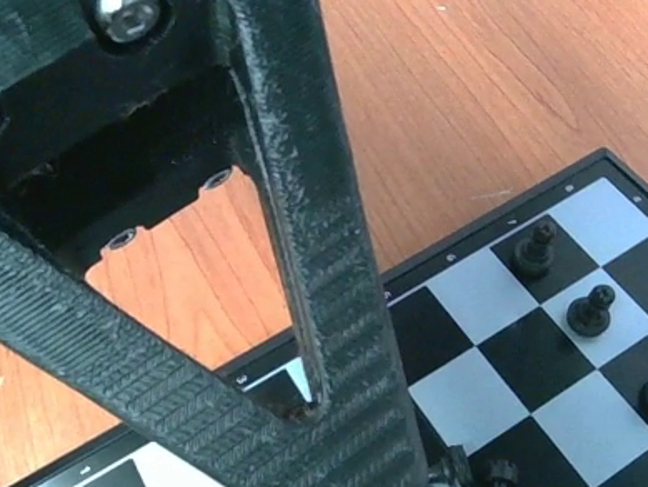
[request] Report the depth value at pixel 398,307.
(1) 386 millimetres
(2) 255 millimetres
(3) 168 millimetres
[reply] (2) 255 millimetres
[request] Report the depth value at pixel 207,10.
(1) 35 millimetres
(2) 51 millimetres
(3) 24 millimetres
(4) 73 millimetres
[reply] (4) 73 millimetres
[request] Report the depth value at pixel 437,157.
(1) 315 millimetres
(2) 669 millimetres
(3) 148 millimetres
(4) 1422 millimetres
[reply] (1) 315 millimetres
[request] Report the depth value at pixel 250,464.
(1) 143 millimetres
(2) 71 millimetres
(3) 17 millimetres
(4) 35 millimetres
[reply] (2) 71 millimetres
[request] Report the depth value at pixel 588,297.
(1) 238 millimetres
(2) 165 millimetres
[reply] (1) 238 millimetres
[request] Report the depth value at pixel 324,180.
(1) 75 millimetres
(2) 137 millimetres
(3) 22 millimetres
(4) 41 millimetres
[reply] (1) 75 millimetres
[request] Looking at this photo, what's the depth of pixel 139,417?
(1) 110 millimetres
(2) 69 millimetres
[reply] (2) 69 millimetres
